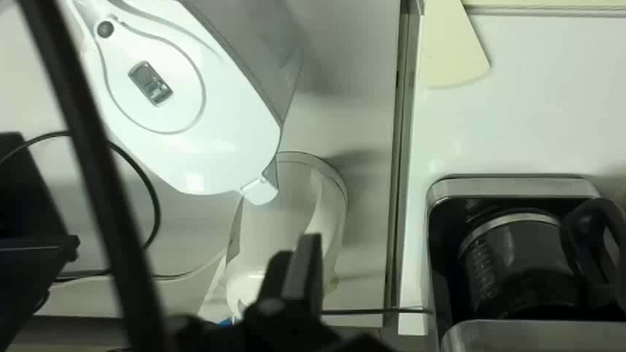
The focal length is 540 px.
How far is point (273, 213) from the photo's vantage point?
2.260 feet

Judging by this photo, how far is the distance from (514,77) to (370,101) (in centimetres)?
23.3

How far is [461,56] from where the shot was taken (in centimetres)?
57.2

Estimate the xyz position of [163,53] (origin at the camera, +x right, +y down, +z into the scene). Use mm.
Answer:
(-121, -100, 461)

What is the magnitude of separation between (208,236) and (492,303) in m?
0.531

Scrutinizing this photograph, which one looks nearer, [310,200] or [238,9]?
[238,9]

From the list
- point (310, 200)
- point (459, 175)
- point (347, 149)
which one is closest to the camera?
point (459, 175)

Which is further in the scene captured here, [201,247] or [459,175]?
[201,247]

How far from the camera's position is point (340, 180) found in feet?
2.685

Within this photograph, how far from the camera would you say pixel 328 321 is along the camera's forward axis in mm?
971

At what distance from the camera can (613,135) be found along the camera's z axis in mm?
590

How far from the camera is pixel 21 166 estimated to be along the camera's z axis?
859 millimetres

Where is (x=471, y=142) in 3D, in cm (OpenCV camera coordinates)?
(18.4, -3.9, 61.1)

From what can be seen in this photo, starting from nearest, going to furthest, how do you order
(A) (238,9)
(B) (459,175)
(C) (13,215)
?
(A) (238,9)
(B) (459,175)
(C) (13,215)

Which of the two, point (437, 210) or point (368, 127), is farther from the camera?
point (368, 127)

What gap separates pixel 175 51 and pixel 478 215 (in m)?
0.358

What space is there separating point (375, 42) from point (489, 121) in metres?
0.204

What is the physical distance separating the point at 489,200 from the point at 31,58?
0.620m

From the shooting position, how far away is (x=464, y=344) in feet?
1.467

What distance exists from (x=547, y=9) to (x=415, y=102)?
0.166 meters

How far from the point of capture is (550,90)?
57.4cm

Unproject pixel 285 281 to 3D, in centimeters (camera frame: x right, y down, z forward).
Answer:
(-0.6, 2.5, 12.8)

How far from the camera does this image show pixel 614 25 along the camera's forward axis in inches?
21.09
